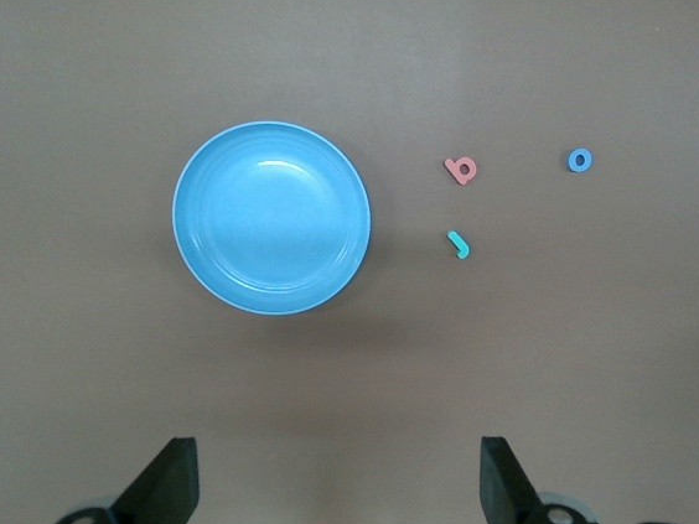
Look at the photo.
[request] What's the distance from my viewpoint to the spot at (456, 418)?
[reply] About 22.6 inches
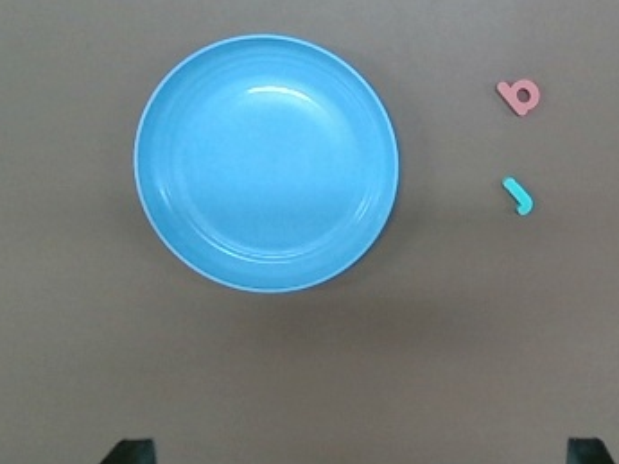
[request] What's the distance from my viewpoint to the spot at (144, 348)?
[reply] About 23.8 inches
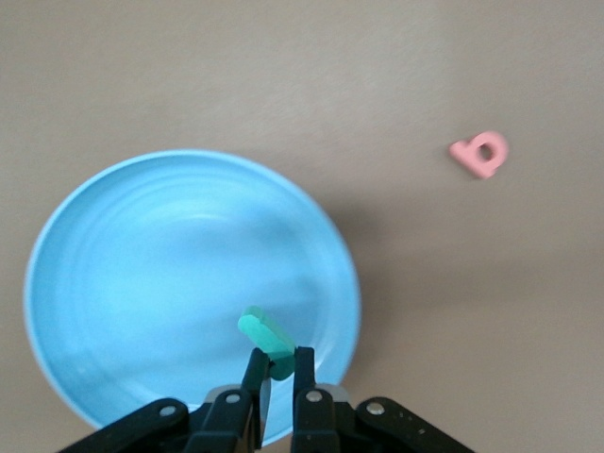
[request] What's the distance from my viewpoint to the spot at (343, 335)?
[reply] About 9.1 inches
